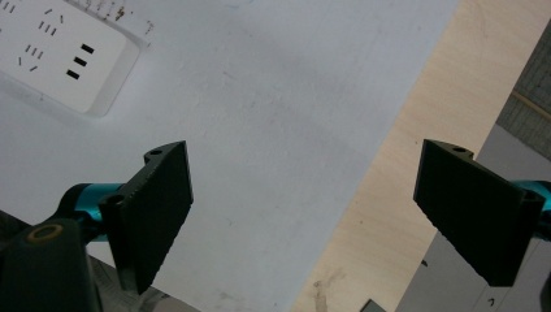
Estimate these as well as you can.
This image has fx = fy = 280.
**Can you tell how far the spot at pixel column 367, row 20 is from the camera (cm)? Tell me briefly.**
30.6 cm from the camera.

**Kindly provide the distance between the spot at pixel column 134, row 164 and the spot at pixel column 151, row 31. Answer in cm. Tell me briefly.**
Estimated: 14.1 cm.

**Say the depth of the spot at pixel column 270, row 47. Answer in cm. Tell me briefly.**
Depth: 30.2 cm.

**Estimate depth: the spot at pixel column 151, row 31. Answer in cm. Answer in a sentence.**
I'd estimate 29.6 cm.

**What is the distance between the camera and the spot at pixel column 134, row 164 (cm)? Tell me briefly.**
Approximately 29.7 cm.

